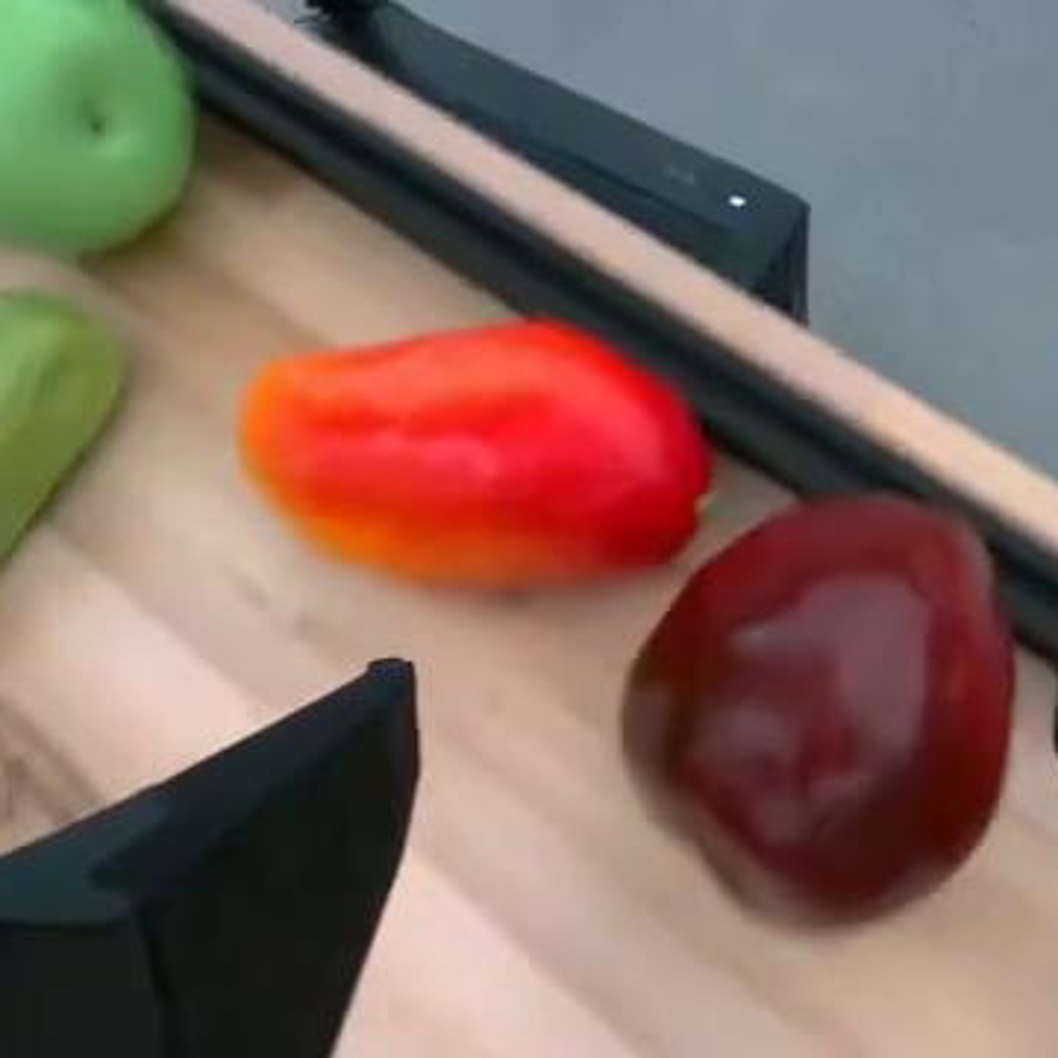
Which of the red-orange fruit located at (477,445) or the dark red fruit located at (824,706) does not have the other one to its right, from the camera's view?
the dark red fruit
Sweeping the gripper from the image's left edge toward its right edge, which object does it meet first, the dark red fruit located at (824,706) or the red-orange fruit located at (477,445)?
the red-orange fruit
